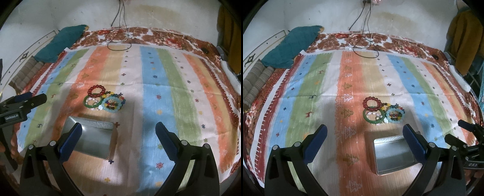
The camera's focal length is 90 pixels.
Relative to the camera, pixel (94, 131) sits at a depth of 26 cm.
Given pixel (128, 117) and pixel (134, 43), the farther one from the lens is pixel (134, 43).
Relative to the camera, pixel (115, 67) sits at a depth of 44 cm.
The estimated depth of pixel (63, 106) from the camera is 32 cm.
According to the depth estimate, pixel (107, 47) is 60 cm from the camera.
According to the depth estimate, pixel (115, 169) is 19 cm from the camera.
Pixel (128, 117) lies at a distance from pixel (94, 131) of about 12 cm.
